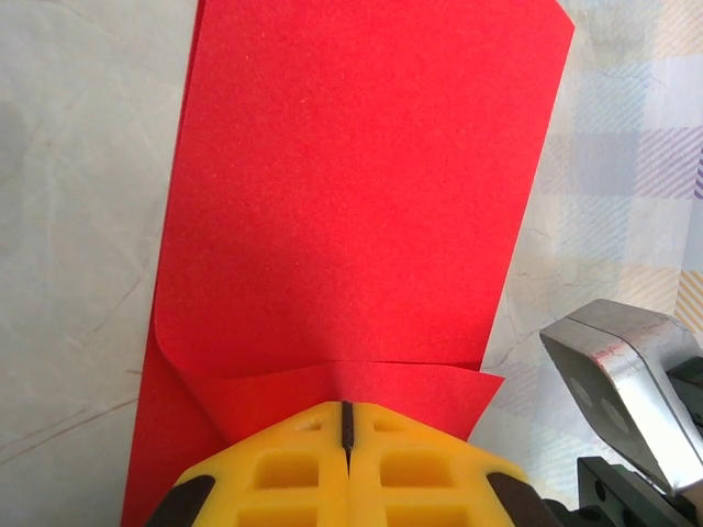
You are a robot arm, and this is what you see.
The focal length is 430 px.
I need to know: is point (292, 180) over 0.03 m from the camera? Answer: yes
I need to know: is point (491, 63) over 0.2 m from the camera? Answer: no
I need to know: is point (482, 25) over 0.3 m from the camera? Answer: no
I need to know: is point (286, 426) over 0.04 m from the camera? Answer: yes
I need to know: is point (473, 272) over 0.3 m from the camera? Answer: no
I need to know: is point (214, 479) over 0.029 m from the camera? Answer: yes
